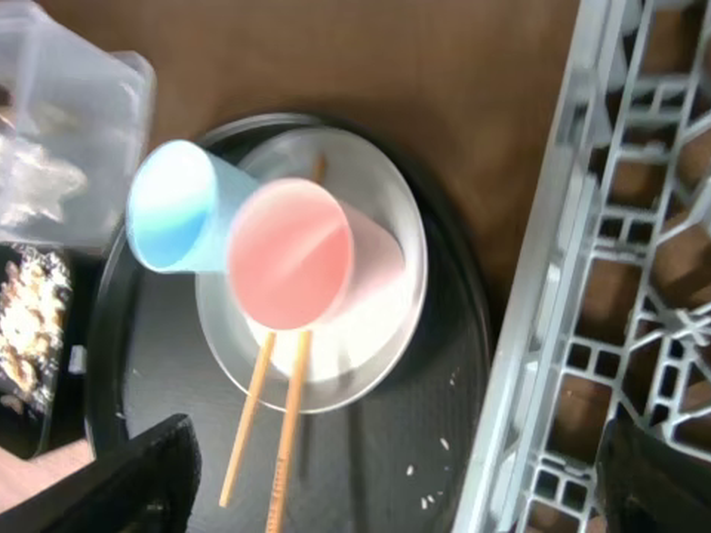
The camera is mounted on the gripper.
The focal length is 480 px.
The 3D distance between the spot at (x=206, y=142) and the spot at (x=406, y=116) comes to 0.16 m.
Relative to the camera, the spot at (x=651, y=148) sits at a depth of 0.23 m.
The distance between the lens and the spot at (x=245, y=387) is 0.34 m.
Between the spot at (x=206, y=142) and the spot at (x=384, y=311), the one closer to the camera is the spot at (x=384, y=311).
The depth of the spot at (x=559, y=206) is 0.17 m.
